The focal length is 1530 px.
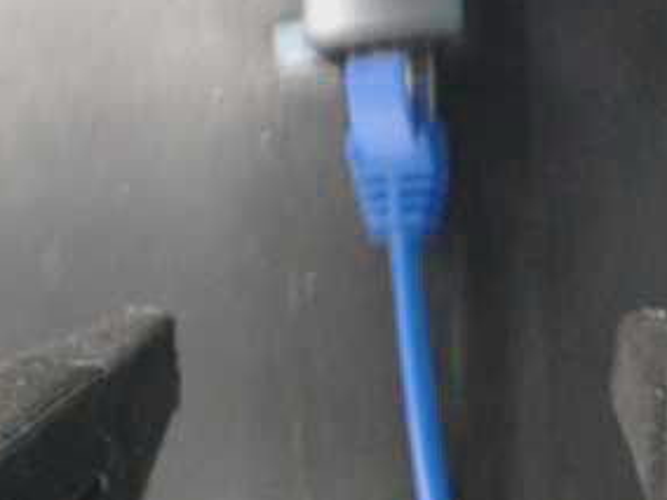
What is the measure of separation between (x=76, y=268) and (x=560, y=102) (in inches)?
3.09

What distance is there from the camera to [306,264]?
233mm

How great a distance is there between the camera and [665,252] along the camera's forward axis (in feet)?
0.735

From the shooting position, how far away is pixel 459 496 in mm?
224

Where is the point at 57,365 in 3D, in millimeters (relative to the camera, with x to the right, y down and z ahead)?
(-24, 10, 133)

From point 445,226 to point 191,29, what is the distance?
5.1 centimetres

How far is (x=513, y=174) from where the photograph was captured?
0.230m

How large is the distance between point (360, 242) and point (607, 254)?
1.46 inches

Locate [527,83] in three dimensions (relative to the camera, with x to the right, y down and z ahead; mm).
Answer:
(29, -25, 232)

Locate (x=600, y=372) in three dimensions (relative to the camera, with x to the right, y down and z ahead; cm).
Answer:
(3.9, 1.8, 22.2)

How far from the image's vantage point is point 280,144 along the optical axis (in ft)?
0.777

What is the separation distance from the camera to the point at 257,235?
0.770 feet

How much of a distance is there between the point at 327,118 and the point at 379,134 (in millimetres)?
22

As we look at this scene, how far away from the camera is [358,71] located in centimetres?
21.7

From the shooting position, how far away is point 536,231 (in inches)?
8.98

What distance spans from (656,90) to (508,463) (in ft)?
0.198

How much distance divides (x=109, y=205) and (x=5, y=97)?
2.5 cm

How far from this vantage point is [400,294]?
218 mm
